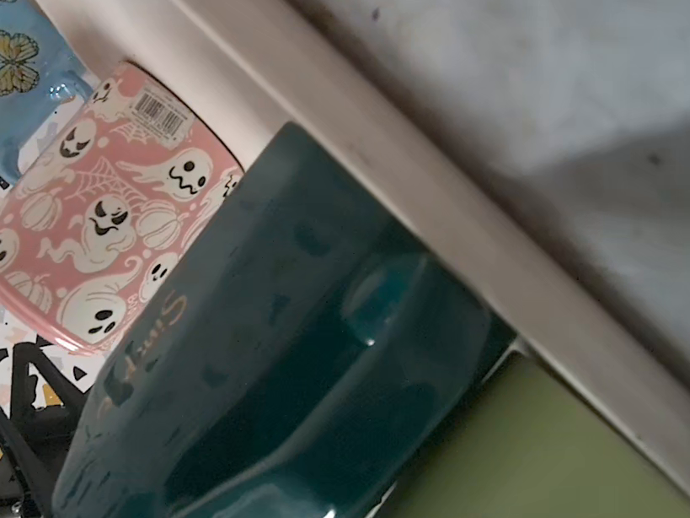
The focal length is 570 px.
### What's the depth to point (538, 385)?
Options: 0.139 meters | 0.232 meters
0.139 meters

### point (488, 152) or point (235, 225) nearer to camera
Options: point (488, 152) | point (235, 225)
point (488, 152)

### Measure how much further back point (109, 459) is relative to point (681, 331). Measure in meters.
0.025 meters

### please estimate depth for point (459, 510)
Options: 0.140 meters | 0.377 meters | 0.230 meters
0.140 meters

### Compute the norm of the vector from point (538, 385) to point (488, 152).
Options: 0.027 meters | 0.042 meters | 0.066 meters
0.066 meters

